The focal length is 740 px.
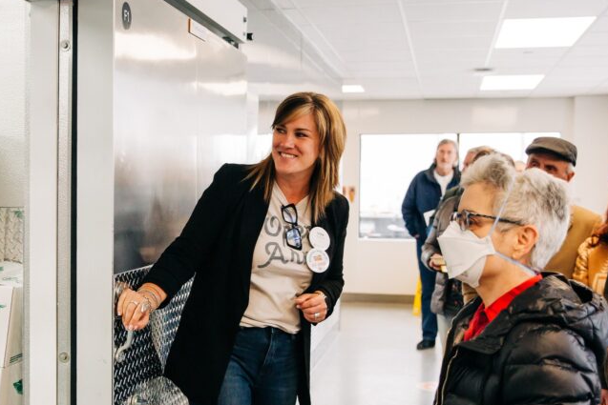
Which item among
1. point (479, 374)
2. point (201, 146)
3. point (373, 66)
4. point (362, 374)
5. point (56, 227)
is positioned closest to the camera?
point (479, 374)

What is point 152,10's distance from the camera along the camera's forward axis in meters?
2.15

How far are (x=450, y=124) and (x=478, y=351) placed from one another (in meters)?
9.17

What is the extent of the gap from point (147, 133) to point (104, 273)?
47 centimetres

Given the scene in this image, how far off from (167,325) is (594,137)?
8.73 metres

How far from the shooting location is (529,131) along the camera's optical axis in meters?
10.2

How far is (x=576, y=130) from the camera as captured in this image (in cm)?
1003

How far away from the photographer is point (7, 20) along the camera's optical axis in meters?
2.47

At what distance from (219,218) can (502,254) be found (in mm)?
943

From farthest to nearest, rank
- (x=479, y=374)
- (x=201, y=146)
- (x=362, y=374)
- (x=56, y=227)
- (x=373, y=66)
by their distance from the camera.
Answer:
(x=373, y=66) → (x=362, y=374) → (x=201, y=146) → (x=56, y=227) → (x=479, y=374)

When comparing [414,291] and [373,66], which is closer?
[373,66]

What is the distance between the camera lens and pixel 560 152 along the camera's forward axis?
336cm

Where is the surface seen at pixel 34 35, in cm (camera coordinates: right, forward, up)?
(-71, 191, 44)

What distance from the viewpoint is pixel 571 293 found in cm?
141

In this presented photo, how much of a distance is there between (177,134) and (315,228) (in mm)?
569

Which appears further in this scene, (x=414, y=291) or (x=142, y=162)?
(x=414, y=291)

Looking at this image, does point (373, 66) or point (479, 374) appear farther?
point (373, 66)

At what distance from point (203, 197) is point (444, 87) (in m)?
7.36

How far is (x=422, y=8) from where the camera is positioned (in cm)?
526

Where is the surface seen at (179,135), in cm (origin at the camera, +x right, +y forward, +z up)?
(-42, 247, 23)

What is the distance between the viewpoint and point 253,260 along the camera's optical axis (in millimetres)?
2186

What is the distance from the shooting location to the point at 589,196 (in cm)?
1001

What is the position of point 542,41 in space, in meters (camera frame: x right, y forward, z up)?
(2.00, 6.47, 1.36)
